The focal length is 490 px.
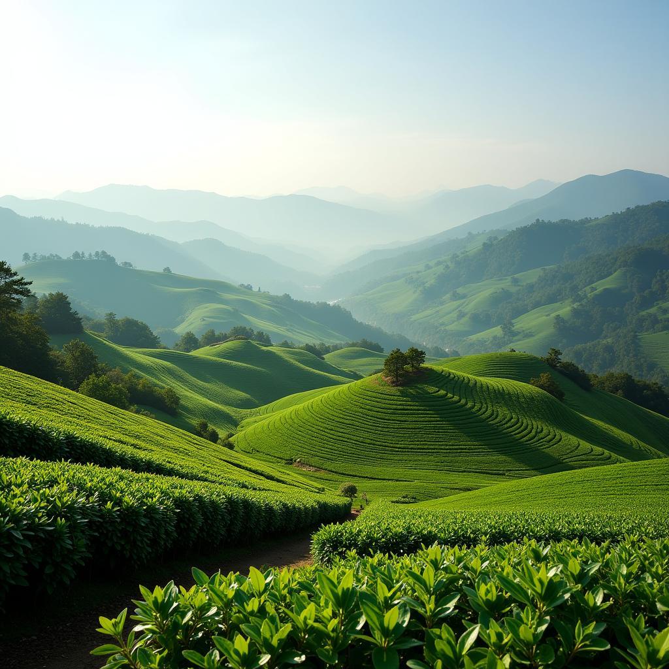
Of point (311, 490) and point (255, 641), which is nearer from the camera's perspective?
point (255, 641)

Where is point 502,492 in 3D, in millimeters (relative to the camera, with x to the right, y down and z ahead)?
(12253, 11584, 35812)

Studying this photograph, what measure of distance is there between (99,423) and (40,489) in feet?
70.9

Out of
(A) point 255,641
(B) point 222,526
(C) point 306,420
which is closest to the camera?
(A) point 255,641

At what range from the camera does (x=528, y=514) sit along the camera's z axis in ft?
59.9

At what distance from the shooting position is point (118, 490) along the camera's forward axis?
11.0 m

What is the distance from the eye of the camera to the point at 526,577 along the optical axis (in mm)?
3949

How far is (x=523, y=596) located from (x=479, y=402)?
2982 inches

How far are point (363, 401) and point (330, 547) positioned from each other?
6417 centimetres

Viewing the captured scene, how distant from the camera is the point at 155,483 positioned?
44.9ft

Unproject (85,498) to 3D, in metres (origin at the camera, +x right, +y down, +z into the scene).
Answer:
(-5.02, 3.31, 9.90)

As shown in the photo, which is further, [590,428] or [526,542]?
[590,428]

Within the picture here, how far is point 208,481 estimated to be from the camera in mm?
22312

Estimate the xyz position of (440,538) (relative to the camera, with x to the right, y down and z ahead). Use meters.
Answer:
(2.82, 5.43, 13.08)

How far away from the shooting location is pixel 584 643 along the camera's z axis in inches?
132

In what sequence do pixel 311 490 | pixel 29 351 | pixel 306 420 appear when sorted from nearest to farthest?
pixel 311 490, pixel 29 351, pixel 306 420

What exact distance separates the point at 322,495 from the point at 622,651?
35806 mm

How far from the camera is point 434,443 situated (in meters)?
67.6

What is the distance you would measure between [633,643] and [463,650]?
1.51 m

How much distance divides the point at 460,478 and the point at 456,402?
55.9 feet

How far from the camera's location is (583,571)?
14.7ft

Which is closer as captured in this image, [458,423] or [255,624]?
[255,624]

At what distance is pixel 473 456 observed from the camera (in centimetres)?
6519
